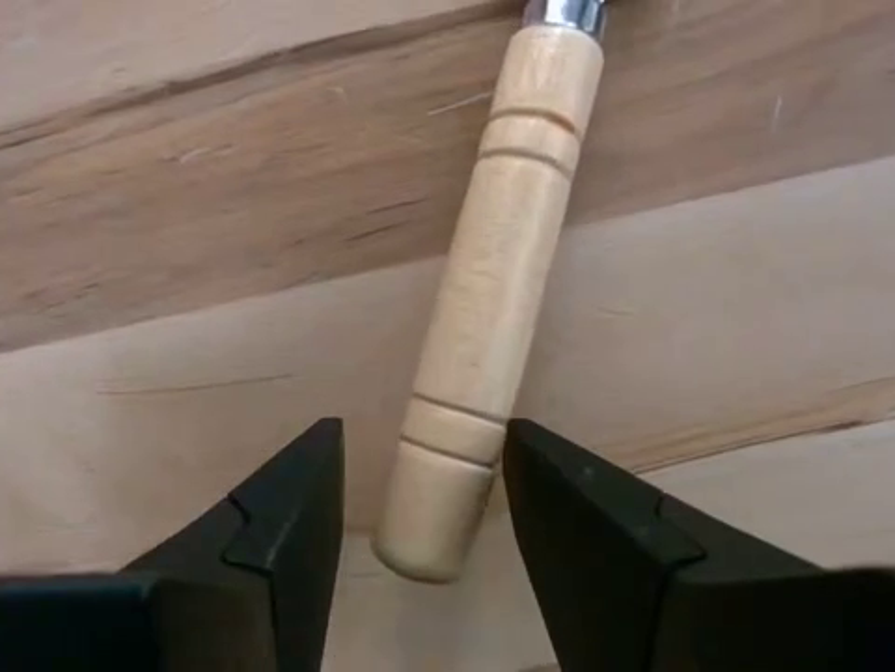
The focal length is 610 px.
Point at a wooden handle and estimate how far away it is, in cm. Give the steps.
Location: (517, 198)
Edge pixels: (440, 290), (536, 315)
Apparent span = sqrt((536 - 440)^2 + (315 - 290)^2) = 99 px
Real span: about 1.7 cm
Distance from the camera = focal length * real span / apparent span = 610 * 1.7 / 99 = 10.5 cm
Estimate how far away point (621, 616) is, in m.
0.067
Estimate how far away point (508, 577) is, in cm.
12.8
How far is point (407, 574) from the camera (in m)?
0.104
